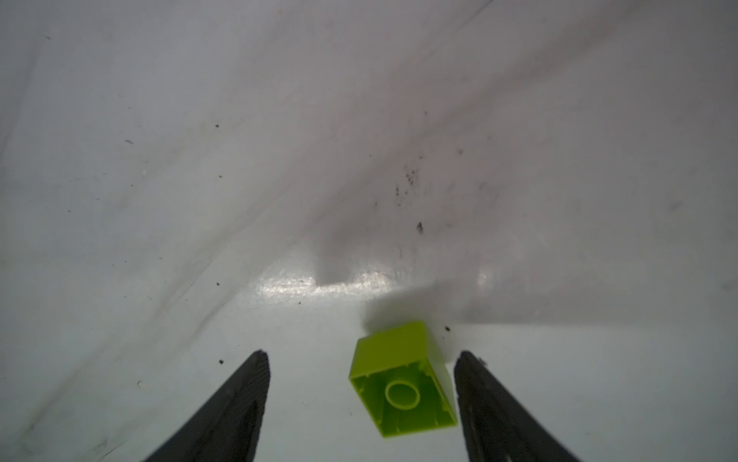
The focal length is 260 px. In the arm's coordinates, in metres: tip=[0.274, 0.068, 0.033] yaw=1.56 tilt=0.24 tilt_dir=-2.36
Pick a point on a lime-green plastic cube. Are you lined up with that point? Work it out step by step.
Lime-green plastic cube: at (401, 379)
Going straight down, the gripper lands at: (365, 355)
Error right in the image: about 0.014 m
Error up in the image: about -0.005 m
Image right, in the arm's axes = (cos(yaw), sin(yaw)) = (cos(1.56), sin(1.56)) = (0.011, 1.000)
Image up, in the arm's axes = (-sin(yaw), cos(yaw)) = (-1.000, 0.011)
Move = error right * image right + error up * image up = 0.014 * (0.011, 1.000) + (-0.005) * (-1.000, 0.011) = (0.005, 0.014) m
New position = tip + move = (0.274, 0.068) + (0.005, 0.014) = (0.279, 0.082) m
Distance to move = sqrt(0.005^2 + 0.014^2) = 0.015 m
Lined up (within 0.02 m)? 0.015 < 0.02, so yes
